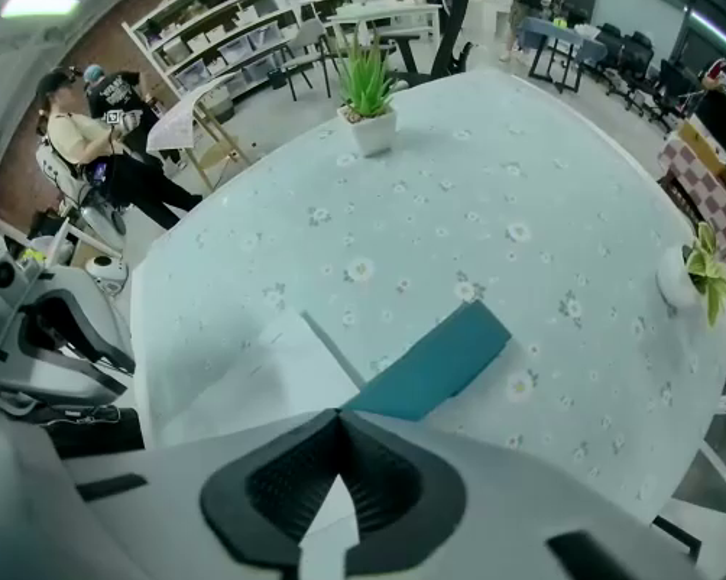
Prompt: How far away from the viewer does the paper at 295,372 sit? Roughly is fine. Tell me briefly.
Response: Maybe 0.16 meters.

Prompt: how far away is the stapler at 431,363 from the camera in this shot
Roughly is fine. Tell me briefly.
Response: Around 0.11 meters.

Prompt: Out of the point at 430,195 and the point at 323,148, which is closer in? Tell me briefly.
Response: Going with the point at 430,195.

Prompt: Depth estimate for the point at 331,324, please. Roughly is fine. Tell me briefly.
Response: Around 0.17 meters.

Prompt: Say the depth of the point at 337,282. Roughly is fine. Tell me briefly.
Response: Approximately 0.18 meters.

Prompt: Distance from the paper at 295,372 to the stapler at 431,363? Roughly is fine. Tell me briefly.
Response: Just about 0.10 meters.

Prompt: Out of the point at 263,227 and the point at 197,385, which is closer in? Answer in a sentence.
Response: The point at 197,385 is closer.

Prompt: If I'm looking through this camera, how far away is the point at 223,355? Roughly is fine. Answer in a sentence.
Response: It's about 0.17 meters away.

